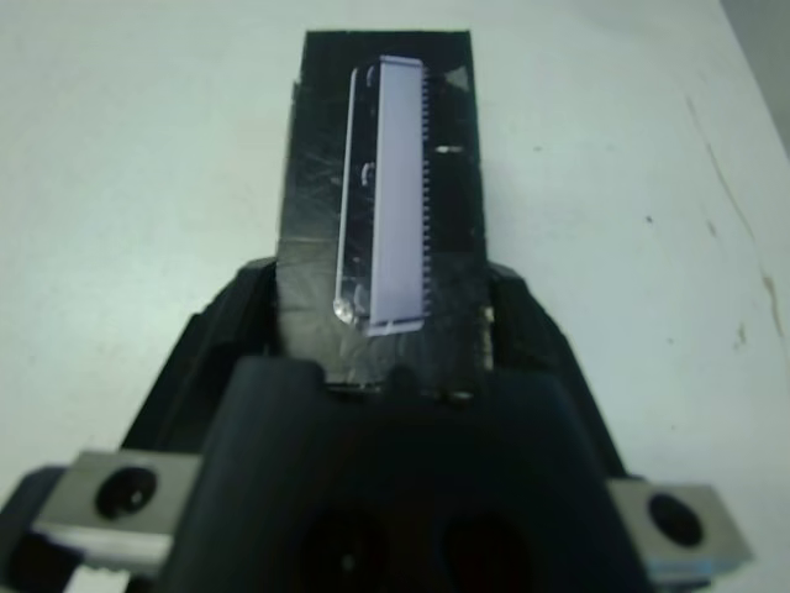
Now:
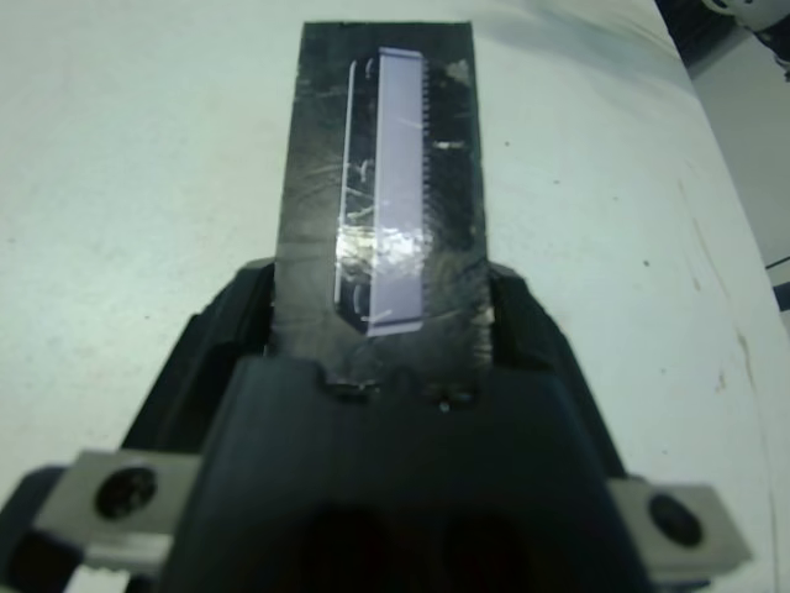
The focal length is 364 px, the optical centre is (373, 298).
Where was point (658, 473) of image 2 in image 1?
[665, 450]
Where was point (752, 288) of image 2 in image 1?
[783, 218]
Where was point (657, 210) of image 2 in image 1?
[663, 149]
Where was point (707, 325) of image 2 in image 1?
[725, 275]
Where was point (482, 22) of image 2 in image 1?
out of view
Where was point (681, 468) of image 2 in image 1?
[692, 440]
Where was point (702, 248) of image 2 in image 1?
[720, 183]
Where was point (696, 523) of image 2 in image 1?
on the gripper
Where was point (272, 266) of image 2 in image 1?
on the gripper
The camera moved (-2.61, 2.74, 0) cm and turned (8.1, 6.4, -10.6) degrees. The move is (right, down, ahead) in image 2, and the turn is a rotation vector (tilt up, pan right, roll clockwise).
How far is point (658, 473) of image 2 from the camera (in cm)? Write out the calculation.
Match in image 1: (665, 450)
Lens distortion: small
Corrected for the turn = (665, 450) rotated by (-8.1, -6.4, 10.6) degrees = (587, 549)
Shift in y = 549 − 473 = 76 px
Pixels from centre = 549 − 298 = 251 px
Depth = (focal length × move down − pixels from centre × move ahead) ÷ shift = (364 × 2.74 − 251 × 0) ÷ 76 = (997.36 − 0) ÷ 76 = 997.36 ÷ 76 = 13.1 cm
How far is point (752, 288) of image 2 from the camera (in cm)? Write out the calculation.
Match in image 1: (783, 218)
Lens distortion: too large to triangulate
Estimated depth ≈ 19.8 cm
